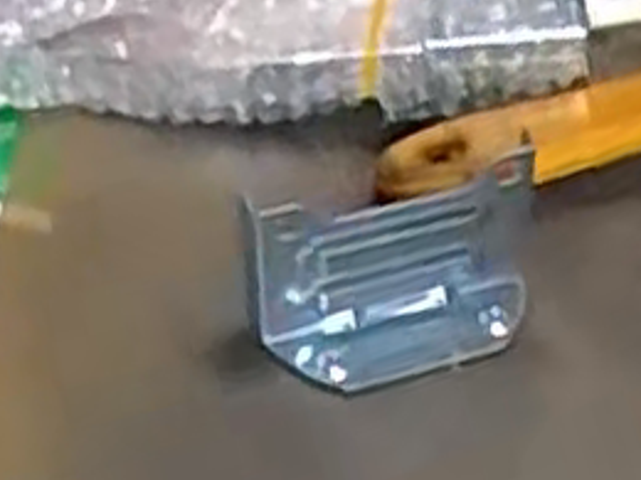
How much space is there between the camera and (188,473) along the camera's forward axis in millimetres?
301

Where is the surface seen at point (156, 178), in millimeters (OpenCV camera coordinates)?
(-36, -13, 353)

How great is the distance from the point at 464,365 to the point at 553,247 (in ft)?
0.117

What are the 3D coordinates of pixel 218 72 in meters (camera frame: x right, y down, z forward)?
(-0.022, -0.036, 0.350)

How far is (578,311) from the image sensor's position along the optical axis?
327mm

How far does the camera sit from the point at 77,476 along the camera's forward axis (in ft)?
0.986

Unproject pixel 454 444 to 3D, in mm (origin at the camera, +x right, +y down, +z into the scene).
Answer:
(26, 40, 308)

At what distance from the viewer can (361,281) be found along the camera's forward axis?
1.045ft

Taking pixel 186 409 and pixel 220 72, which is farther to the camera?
pixel 220 72

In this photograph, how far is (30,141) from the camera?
1.184ft

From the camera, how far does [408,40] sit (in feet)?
1.152

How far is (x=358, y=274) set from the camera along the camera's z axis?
31.7cm

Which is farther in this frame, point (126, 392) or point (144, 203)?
point (144, 203)

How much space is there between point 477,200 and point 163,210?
0.235 ft

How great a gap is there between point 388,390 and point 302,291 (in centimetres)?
2.7

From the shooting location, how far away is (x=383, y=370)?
324 mm

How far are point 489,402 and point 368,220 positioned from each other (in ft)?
0.142

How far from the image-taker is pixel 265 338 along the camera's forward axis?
1.051 ft

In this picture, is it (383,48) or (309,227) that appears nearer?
(309,227)

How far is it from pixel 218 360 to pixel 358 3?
0.305 feet

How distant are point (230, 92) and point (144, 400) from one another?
0.248 feet
